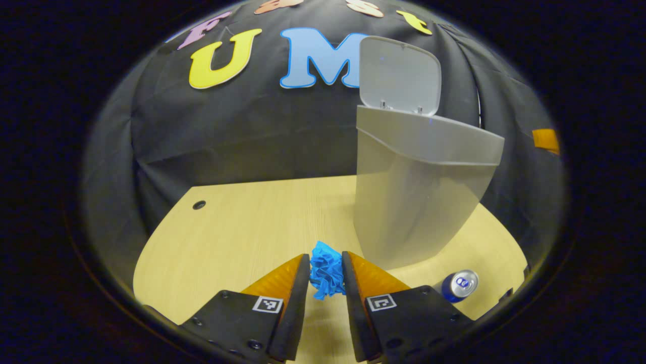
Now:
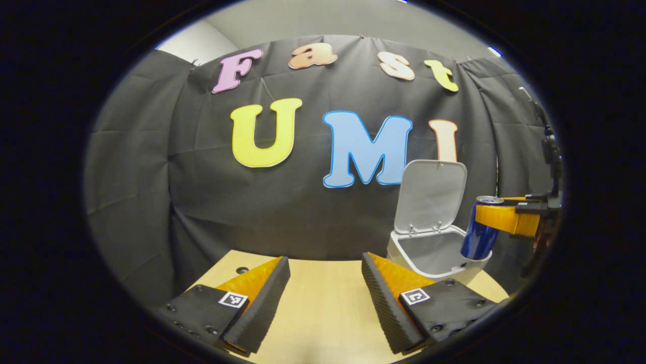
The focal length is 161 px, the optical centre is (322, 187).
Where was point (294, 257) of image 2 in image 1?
[257, 179]
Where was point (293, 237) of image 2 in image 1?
[252, 153]
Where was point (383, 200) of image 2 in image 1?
[351, 103]
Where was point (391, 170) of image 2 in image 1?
[356, 72]
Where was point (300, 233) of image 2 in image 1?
[260, 146]
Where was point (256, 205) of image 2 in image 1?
[210, 124]
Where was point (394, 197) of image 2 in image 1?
hidden
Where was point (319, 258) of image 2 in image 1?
[285, 176]
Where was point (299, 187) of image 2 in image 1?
[254, 95]
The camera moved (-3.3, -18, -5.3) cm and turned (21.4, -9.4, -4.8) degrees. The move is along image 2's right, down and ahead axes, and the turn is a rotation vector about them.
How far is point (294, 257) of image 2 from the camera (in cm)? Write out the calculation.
Match in image 1: (257, 179)
Lens distortion: too large to triangulate
Depth ≈ 64.3 cm
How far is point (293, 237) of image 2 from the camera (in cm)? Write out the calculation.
Match in image 1: (252, 153)
Lens distortion: too large to triangulate
Depth ≈ 62.7 cm
